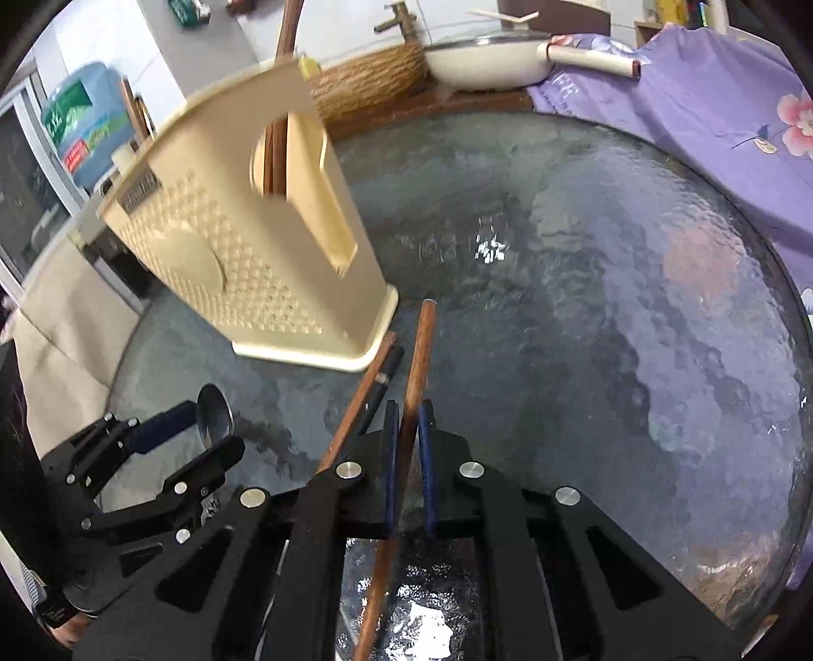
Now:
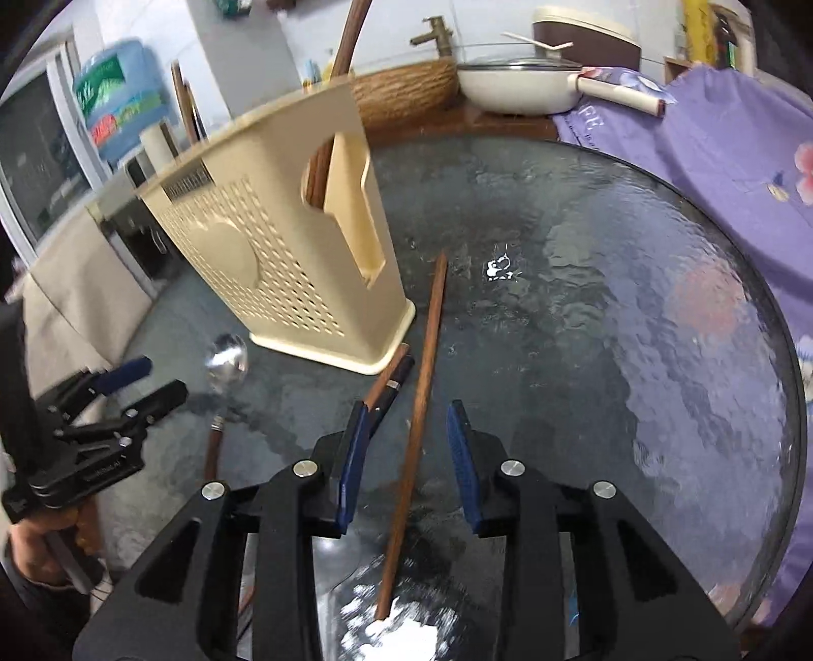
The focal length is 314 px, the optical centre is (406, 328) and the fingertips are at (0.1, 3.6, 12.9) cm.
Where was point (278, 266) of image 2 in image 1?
[241, 265]
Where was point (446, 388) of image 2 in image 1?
[441, 376]
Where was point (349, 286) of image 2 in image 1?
[318, 276]
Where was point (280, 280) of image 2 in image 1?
[246, 280]
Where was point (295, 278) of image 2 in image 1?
[261, 275]
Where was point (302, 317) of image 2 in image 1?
[276, 317]
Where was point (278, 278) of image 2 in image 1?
[244, 278]
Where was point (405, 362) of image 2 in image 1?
[394, 353]
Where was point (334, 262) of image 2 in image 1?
[298, 253]
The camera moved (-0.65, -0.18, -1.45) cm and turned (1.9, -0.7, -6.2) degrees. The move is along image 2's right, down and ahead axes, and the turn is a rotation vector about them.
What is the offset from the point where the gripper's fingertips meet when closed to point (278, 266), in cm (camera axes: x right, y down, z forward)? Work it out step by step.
In image 1: (241, 265)
Lens distortion: too large to triangulate
Depth by eye ≈ 13.7 cm
Right of the camera ≈ -6.0 cm
Down from the camera ≈ -2.9 cm
From the fingertips = (right, down, depth) - fingertips = (-6.0, -2.9, 13.7) - (0.1, 3.6, 12.9) = (-6.1, -6.5, 0.8) cm
Between the fingers? no
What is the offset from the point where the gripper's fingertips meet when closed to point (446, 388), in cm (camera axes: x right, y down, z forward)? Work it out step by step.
In image 1: (441, 376)
Lens distortion: small
Corrected for the turn = (441, 376) rotated by (-1.9, 0.7, 6.2) degrees = (439, 391)
Shift in x = 439 - 446 = -7 px, too small to triangulate
Depth by eye ≈ 17.5 cm
Right of the camera = (x - centre x) * depth / focal length = (446 - 406) * 17.5 / 314 = 2.2 cm
Down from the camera = (y - centre y) * depth / focal length = (388 - 328) * 17.5 / 314 = 3.3 cm
From the fingertips = (right, down, depth) - fingertips = (2.2, 3.3, 17.5) - (0.1, 3.6, 12.9) = (2.1, -0.3, 4.6) cm
Between the fingers? no
